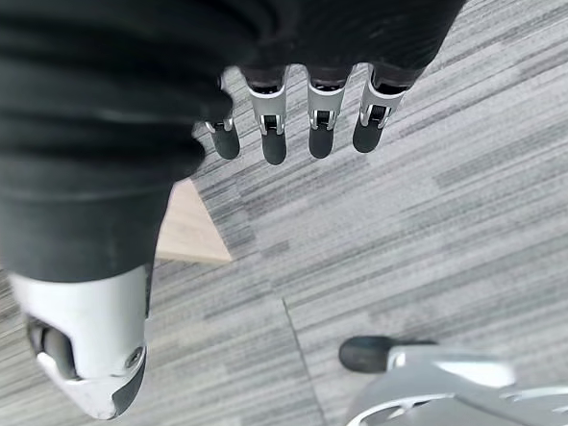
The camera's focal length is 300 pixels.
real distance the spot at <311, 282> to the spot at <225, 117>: 567 mm
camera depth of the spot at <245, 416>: 592 mm
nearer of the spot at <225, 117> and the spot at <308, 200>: The spot at <225, 117>
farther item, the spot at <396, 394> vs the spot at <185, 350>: The spot at <185, 350>
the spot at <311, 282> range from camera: 609 mm
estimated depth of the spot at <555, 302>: 522 mm
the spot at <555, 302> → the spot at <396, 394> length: 393 mm
